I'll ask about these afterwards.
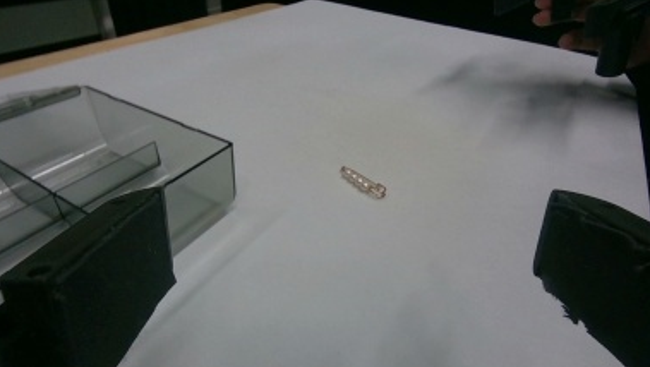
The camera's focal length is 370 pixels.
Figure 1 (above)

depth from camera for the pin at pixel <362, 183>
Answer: The depth is 243mm.
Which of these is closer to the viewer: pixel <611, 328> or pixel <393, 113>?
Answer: Closer: pixel <611, 328>
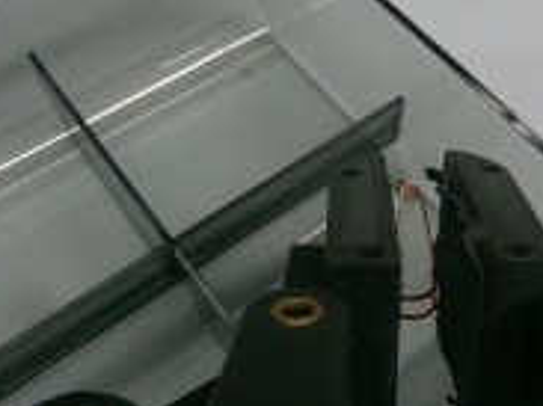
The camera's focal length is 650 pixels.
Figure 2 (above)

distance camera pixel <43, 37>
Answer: The camera is 163mm from pixel <43, 37>.
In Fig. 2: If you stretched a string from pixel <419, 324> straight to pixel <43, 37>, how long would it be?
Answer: Close to 113mm.
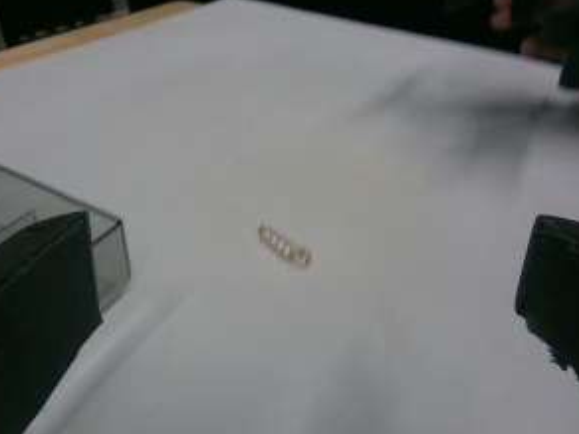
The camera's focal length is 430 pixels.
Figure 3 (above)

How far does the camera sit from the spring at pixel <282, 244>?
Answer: The depth is 242mm.
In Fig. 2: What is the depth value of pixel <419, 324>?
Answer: The camera is 136mm from pixel <419, 324>.
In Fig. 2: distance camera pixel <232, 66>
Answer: 179mm.
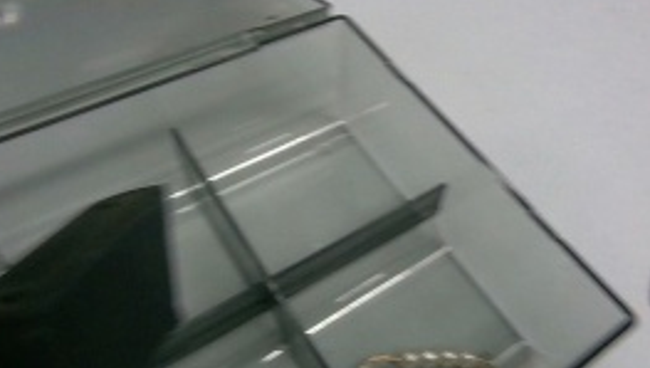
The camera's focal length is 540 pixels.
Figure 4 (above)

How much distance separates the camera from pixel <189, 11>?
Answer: The camera is 237mm from pixel <189, 11>.
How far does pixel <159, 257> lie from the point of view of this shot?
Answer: Roughly 86mm.
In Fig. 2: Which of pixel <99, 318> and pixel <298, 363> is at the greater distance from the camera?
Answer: Pixel <99, 318> is the more distant one.
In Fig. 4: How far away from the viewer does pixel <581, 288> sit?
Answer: 172mm or so.
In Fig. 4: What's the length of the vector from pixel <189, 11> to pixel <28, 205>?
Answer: About 108mm.
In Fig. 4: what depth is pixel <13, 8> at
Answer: Estimated at 229mm.
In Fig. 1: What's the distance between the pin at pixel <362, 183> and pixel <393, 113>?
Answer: Straight line: 112mm.
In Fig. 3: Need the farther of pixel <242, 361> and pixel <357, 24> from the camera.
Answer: That would be pixel <357, 24>.
